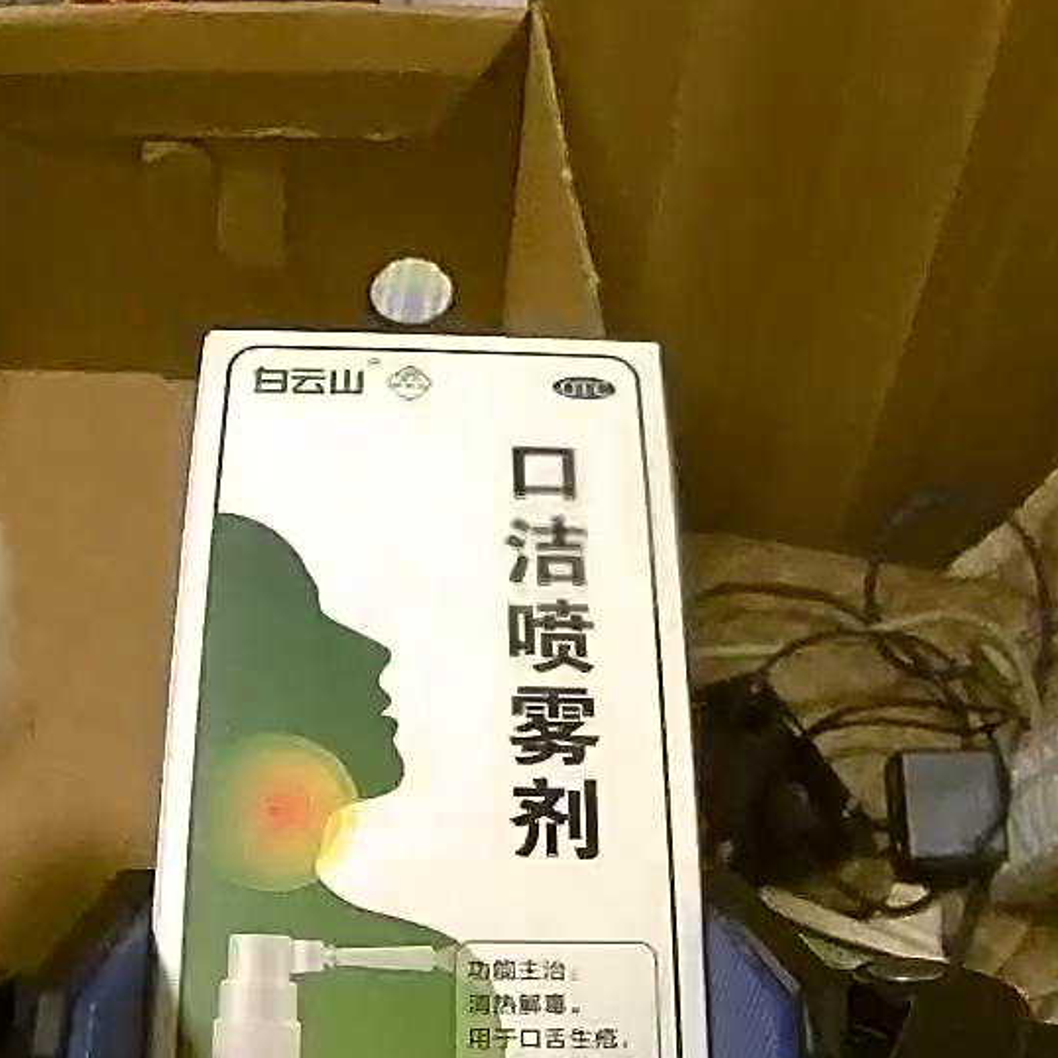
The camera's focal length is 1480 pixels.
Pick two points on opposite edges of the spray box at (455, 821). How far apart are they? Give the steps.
Real span ≈ 4.9 cm
Edge pixels: (163, 814), (694, 828)
Apparent span = √((694 − 163)² + (828 − 814)²) = 531 px
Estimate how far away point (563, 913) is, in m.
0.130
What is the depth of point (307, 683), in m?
0.139
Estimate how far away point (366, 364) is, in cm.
15.8
